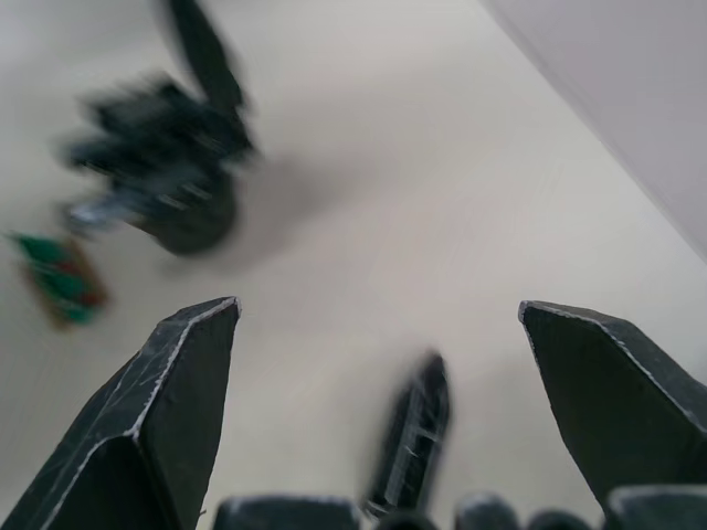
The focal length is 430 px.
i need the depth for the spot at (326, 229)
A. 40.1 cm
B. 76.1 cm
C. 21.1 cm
C
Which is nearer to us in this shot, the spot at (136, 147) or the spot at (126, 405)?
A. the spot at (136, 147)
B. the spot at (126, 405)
B
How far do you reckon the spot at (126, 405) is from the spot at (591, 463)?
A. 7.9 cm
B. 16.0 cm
A
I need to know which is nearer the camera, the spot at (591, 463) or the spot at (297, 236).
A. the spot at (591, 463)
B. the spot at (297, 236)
A
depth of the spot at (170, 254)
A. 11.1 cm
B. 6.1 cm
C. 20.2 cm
C
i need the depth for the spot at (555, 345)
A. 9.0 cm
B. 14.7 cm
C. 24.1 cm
A
